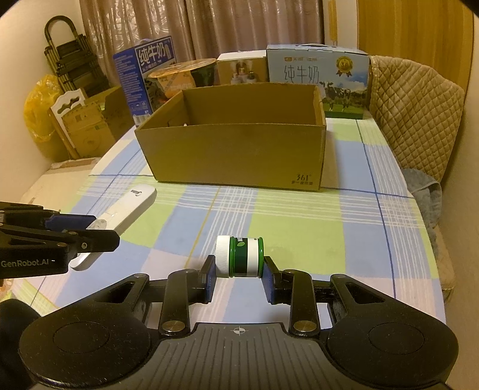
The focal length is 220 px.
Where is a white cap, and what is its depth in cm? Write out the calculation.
Position in the image: (221, 252)
Edges: (221, 276), (222, 235)
Size in pixels = sqrt((222 - 221)^2 + (276 - 235)^2) = 41 px
Real size: about 2.5 cm
Depth = focal length * real size / size in pixels = 220 * 2.5 / 41 = 13.4 cm
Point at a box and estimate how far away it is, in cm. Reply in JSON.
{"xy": [258, 134], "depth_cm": 31.9}
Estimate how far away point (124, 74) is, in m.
0.520
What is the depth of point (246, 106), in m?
0.494
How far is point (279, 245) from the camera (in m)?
0.314
